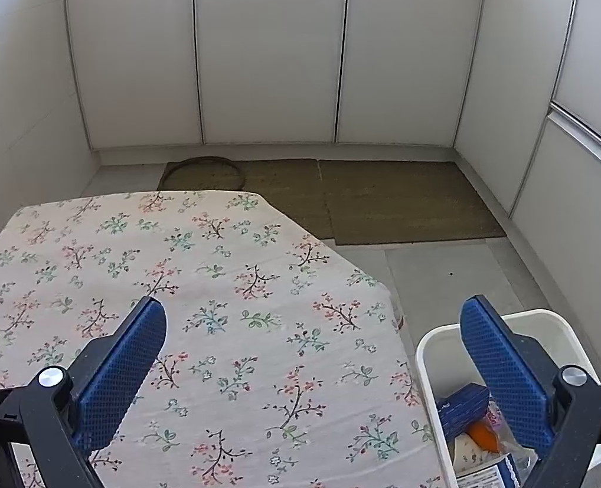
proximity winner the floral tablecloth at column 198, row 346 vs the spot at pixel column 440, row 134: the floral tablecloth at column 198, row 346
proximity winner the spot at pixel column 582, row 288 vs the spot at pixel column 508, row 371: the spot at pixel column 508, row 371
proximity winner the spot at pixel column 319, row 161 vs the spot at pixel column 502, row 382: the spot at pixel column 502, row 382
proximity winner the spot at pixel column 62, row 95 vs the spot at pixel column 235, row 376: the spot at pixel column 235, row 376
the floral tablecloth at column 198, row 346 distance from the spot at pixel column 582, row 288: 27.2 inches
